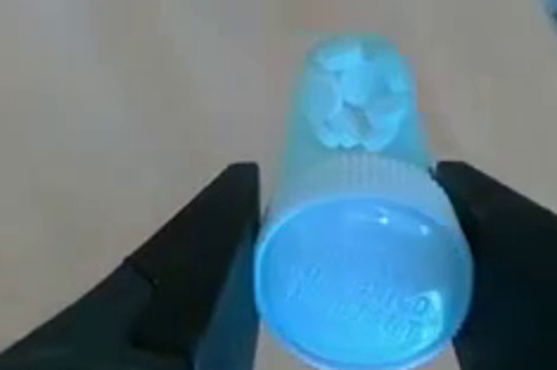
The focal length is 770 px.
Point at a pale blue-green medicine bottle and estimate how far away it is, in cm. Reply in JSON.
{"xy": [363, 252], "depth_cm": 8.7}
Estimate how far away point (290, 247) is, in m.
0.088
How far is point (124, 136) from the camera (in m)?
0.224
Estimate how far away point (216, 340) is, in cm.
7.2
